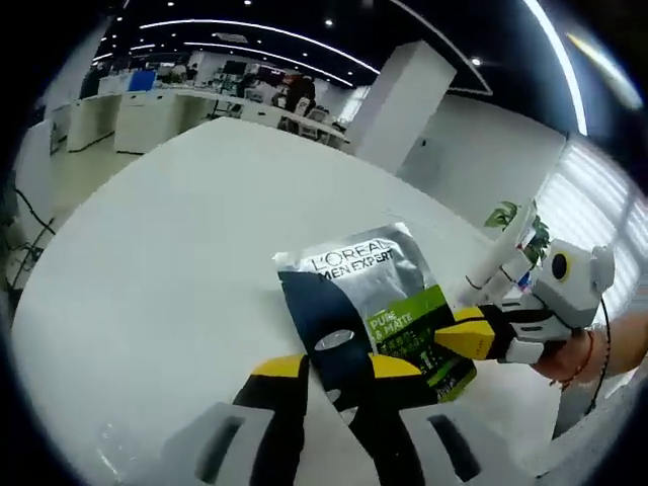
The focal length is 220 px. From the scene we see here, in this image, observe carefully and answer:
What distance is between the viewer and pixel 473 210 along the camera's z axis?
222.2cm

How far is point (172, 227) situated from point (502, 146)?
10.240ft

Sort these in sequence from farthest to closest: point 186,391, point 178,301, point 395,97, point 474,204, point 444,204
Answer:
point 444,204
point 474,204
point 395,97
point 178,301
point 186,391

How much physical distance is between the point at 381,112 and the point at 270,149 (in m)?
2.347

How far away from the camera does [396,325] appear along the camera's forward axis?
137 mm

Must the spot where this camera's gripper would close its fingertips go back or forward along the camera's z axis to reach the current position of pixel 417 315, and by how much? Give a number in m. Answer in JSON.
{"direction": "forward", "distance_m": 0.021}

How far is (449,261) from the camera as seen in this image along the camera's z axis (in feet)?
1.304

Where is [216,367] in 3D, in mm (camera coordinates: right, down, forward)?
(-63, 60, 92)

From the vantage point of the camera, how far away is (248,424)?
0.162ft

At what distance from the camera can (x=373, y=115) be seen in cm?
220.9

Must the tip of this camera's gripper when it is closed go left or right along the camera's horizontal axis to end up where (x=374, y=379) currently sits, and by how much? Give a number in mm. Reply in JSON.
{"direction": "right", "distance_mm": 20}

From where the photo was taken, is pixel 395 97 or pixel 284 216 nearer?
pixel 284 216

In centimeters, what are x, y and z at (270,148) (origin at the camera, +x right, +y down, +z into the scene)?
(-15.2, -26.2, 45.5)

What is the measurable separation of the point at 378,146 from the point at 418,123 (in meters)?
0.678

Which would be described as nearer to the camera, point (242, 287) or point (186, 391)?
point (186, 391)

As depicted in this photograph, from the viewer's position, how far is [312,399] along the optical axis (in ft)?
0.337

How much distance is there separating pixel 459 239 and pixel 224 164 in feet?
2.265

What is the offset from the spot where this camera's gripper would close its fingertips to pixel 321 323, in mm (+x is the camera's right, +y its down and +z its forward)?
(-5, -10, 3)

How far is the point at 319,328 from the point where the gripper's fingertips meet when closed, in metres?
0.009

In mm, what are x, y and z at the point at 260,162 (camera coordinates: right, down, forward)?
(-134, -173, 350)

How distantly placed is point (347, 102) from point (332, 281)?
5618 millimetres

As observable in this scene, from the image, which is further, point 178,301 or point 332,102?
point 332,102

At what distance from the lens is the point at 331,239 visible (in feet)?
0.813

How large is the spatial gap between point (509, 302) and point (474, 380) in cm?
9.3

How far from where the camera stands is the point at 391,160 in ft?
8.490

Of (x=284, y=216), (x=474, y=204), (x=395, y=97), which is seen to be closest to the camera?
(x=284, y=216)

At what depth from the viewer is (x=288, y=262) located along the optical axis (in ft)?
0.452
